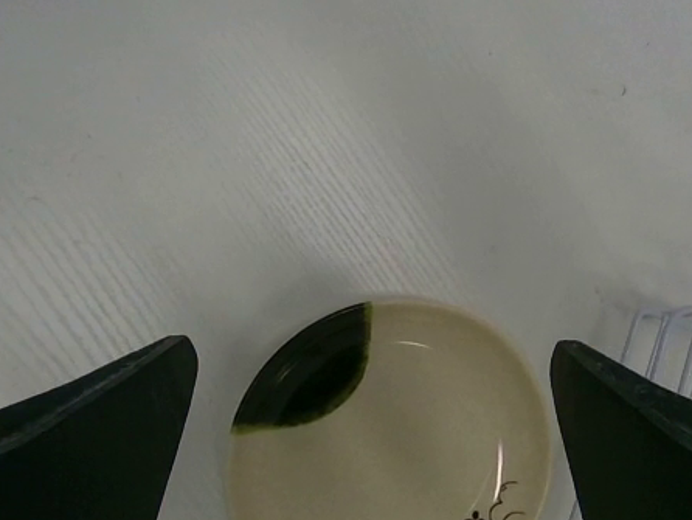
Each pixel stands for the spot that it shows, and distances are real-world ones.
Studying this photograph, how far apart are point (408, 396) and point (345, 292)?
5.7cm

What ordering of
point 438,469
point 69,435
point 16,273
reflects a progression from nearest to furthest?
point 69,435 → point 16,273 → point 438,469

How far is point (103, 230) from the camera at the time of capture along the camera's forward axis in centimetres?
26.2

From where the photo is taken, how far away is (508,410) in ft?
0.926

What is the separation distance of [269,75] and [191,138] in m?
0.044

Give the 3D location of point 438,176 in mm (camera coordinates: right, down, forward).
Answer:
(43, -39, 282)

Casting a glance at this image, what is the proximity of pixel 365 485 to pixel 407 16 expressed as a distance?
0.216 m

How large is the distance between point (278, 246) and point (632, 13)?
211 mm

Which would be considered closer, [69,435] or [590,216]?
[69,435]

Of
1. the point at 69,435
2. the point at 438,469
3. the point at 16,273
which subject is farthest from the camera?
the point at 438,469

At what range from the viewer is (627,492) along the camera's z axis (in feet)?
0.320

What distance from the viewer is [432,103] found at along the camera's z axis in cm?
28.1

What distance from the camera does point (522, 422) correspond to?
0.927 feet

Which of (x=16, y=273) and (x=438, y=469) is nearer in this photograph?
(x=16, y=273)

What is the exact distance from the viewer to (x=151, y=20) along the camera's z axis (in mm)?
264

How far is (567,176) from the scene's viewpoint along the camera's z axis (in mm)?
291

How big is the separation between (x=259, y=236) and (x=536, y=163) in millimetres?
136

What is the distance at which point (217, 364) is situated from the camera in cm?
26.8

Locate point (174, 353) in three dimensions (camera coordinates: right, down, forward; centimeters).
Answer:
(-3.8, 2.1, 13.9)

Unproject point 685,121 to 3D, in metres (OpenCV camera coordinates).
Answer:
(0.175, -0.072, 0.300)

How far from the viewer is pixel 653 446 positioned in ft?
0.288

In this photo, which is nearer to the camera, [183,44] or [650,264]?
[183,44]

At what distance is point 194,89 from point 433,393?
172 millimetres
